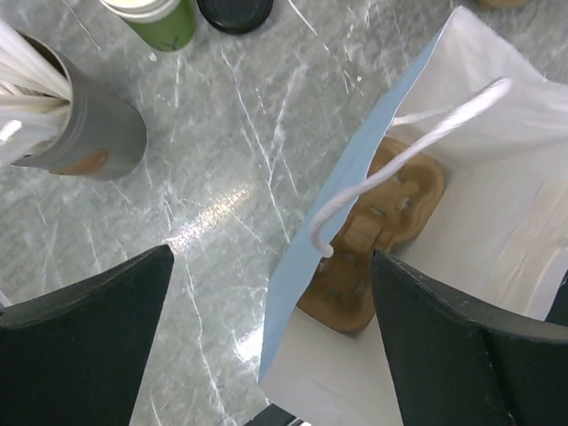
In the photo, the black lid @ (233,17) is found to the left of the gripper.
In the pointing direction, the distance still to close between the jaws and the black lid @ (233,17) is 36 cm.
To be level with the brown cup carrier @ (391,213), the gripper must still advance 18 cm.
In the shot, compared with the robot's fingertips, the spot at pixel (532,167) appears higher.
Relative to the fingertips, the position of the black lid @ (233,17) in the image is higher.
